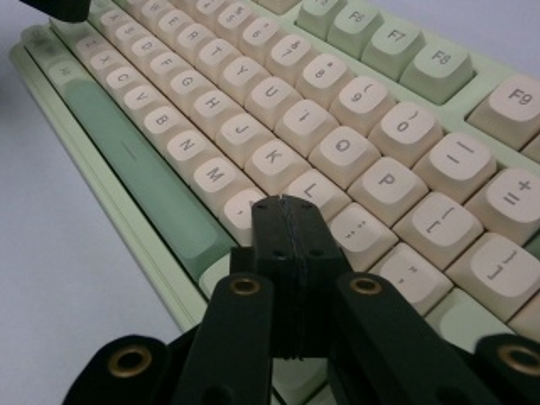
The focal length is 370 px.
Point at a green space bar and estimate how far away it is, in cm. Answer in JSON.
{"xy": [198, 240], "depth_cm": 11.9}
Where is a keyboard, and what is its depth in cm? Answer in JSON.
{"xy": [221, 103], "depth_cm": 14.5}
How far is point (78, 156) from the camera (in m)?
0.159
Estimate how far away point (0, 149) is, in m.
0.203
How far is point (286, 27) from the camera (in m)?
0.165
